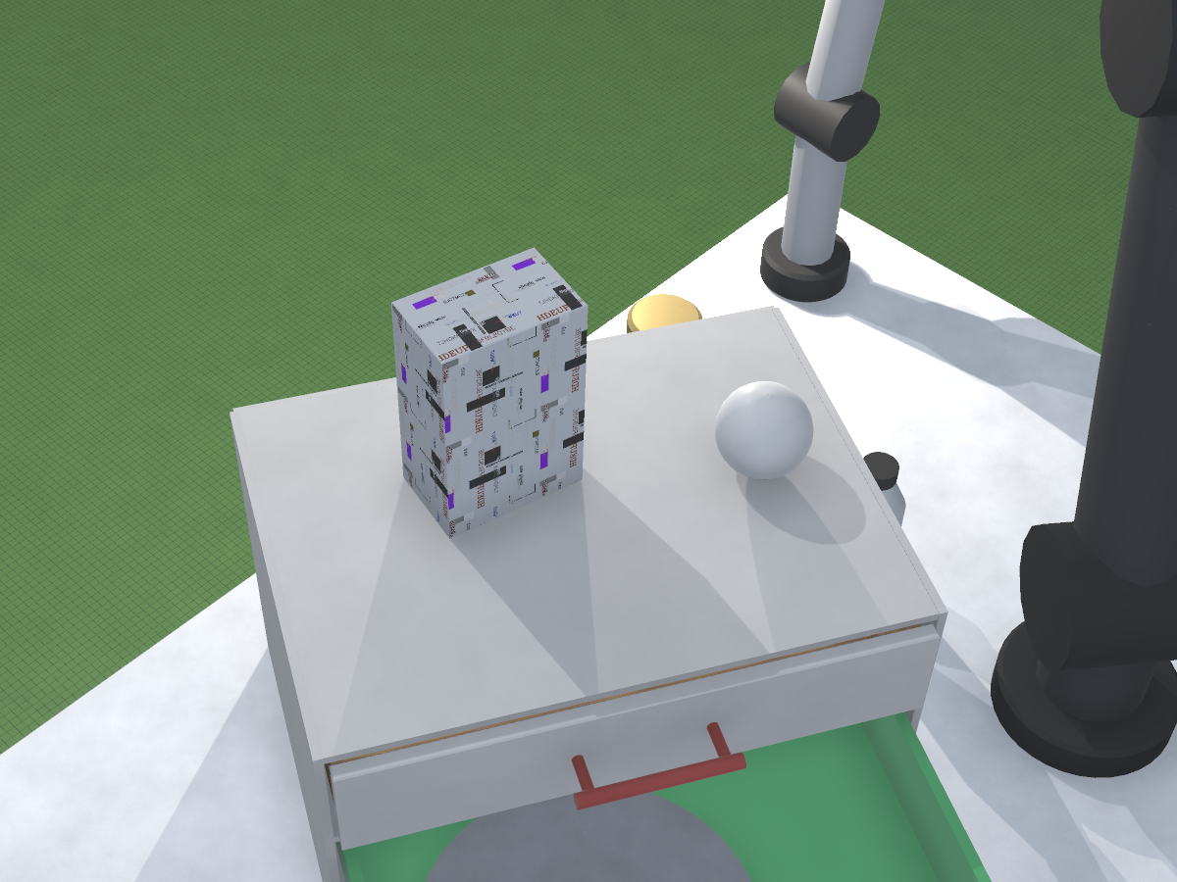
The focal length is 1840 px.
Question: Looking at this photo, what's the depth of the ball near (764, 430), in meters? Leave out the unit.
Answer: 1.21

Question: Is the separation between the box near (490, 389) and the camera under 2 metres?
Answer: yes

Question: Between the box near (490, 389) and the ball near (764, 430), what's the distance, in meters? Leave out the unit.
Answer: 0.19

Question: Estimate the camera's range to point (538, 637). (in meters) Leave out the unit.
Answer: 1.16

